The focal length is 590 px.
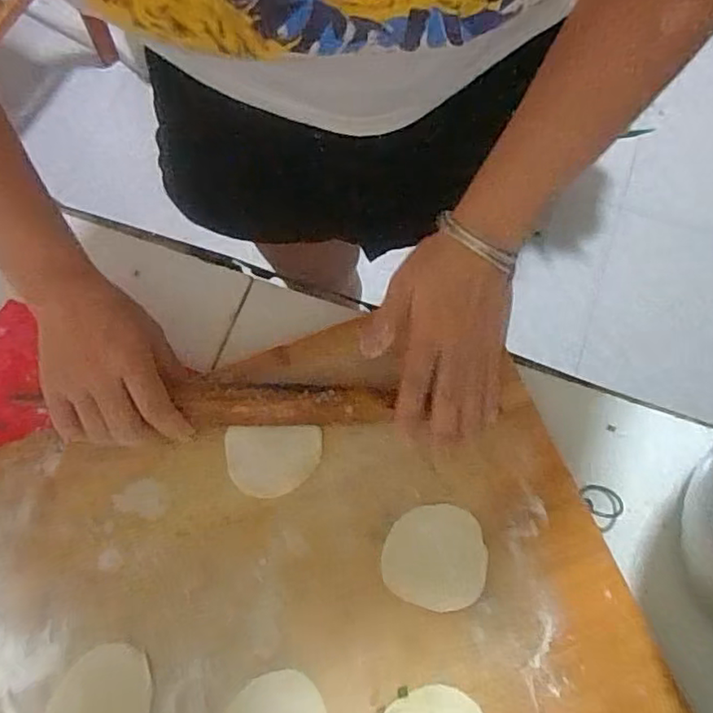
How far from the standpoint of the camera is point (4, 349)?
47.2 cm

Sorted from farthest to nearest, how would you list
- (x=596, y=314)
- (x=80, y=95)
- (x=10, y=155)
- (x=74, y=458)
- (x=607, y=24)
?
(x=80, y=95), (x=596, y=314), (x=74, y=458), (x=10, y=155), (x=607, y=24)

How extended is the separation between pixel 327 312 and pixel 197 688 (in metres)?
0.291

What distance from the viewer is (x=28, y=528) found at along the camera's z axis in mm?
404

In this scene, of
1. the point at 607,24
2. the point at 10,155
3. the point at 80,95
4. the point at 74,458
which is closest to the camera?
the point at 607,24

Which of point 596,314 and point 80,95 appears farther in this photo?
point 80,95

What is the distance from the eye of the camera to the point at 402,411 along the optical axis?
40.5 centimetres

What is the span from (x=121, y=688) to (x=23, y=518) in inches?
5.27

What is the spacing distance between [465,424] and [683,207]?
137.8cm

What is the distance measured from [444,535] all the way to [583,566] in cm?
9.5

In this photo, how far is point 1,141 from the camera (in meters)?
0.373

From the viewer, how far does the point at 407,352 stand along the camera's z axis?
407 mm

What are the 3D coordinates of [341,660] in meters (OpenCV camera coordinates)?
(-0.010, 0.199, 0.380)

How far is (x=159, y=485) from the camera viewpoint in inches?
16.42

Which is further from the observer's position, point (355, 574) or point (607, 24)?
point (355, 574)

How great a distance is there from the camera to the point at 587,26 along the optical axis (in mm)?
337

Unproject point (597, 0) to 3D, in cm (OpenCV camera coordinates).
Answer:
(13.1, -19.4, 33.2)

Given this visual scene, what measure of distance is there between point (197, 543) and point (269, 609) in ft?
0.221

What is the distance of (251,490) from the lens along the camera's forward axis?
414mm

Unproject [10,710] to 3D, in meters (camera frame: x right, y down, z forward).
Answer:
(-0.221, 0.227, 0.368)

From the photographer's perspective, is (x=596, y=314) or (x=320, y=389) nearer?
(x=320, y=389)

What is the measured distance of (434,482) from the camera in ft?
1.372

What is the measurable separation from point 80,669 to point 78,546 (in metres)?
0.078
